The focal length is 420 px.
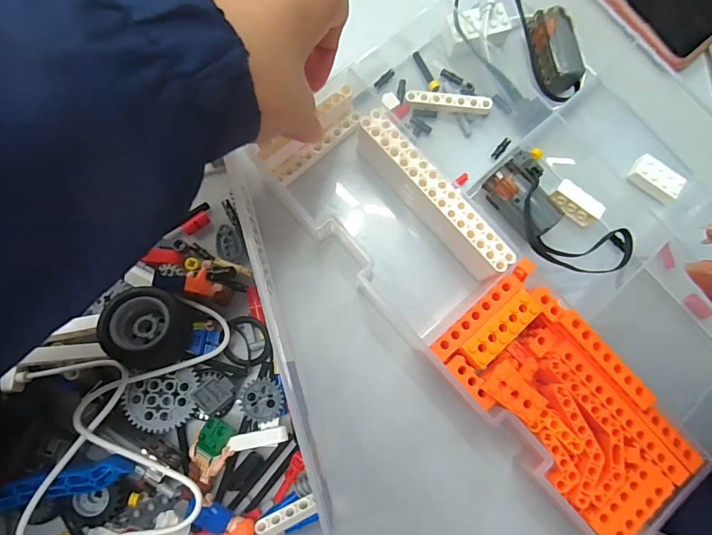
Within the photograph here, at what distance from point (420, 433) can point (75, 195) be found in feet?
0.69

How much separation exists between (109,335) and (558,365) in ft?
0.79

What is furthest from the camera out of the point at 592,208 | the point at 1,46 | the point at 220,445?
the point at 592,208

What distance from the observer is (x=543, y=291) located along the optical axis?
23.7 cm

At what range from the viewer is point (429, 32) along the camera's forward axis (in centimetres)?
29.3

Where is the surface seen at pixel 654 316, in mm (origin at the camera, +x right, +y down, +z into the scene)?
(192, 32, 262)

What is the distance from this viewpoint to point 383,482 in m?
0.24

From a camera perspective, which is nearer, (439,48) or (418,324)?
(418,324)

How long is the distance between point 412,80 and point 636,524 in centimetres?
29.3

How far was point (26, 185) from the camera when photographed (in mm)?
107

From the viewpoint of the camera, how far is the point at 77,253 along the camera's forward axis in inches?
4.71

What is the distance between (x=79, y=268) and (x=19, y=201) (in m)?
0.02

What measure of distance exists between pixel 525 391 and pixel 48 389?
258mm

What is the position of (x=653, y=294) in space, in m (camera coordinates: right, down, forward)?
(0.189, 0.018, 0.260)

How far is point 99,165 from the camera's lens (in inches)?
4.49

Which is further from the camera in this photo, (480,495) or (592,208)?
(592,208)

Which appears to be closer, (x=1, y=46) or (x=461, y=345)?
(x=1, y=46)

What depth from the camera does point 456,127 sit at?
284mm

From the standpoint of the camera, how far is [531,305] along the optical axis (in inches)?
8.97

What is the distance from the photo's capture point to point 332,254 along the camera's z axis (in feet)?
0.86

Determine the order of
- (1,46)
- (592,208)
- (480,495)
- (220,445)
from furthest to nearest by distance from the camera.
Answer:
(592,208) > (480,495) > (220,445) > (1,46)

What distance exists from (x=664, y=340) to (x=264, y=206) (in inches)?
10.54

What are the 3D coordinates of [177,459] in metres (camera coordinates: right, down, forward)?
(-0.096, 0.104, 0.220)
